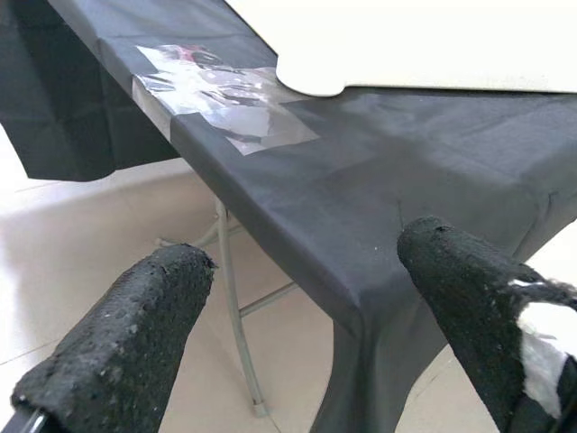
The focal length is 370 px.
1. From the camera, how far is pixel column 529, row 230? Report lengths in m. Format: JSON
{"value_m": 0.240}
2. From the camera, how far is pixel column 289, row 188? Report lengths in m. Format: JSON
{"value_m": 0.204}
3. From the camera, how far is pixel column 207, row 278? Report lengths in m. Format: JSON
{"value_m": 0.102}
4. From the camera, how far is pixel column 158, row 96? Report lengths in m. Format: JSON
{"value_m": 0.249}
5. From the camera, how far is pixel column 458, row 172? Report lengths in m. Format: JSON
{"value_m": 0.240}
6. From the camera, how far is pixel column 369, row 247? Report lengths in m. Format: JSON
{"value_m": 0.178}
